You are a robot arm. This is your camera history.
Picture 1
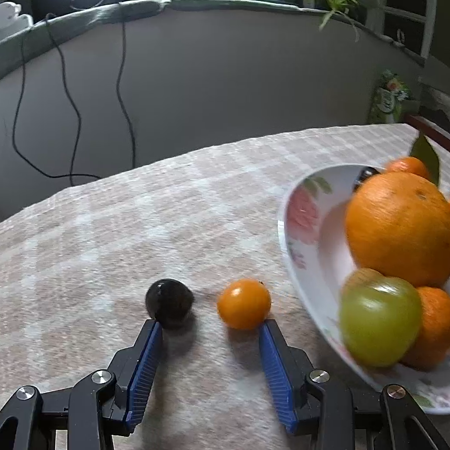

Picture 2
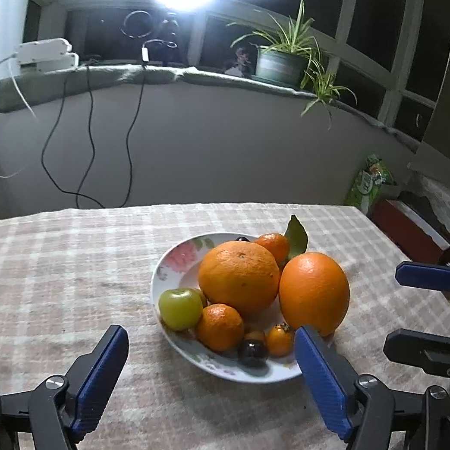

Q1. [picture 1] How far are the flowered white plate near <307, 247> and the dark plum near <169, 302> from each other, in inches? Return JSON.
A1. {"estimate_in": 2.9}

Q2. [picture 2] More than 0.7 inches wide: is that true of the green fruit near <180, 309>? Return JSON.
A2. {"estimate": true}

